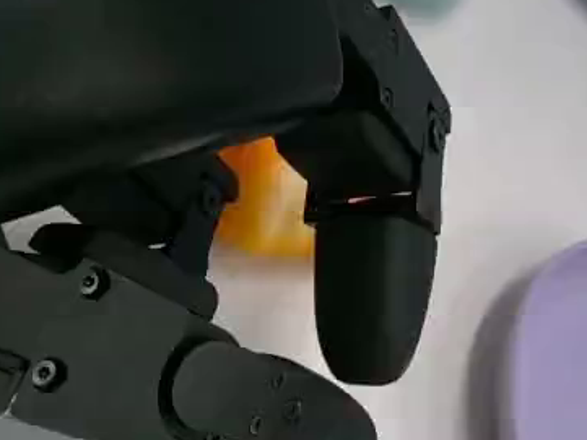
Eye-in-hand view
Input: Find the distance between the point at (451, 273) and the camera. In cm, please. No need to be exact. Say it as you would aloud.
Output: twenty-five centimetres
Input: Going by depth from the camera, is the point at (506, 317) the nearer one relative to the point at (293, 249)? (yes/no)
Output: no
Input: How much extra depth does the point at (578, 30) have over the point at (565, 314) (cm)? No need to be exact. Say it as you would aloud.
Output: thirteen centimetres
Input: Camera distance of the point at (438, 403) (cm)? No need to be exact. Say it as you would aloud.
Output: twenty-two centimetres
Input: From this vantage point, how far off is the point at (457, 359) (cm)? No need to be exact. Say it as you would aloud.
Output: twenty-three centimetres
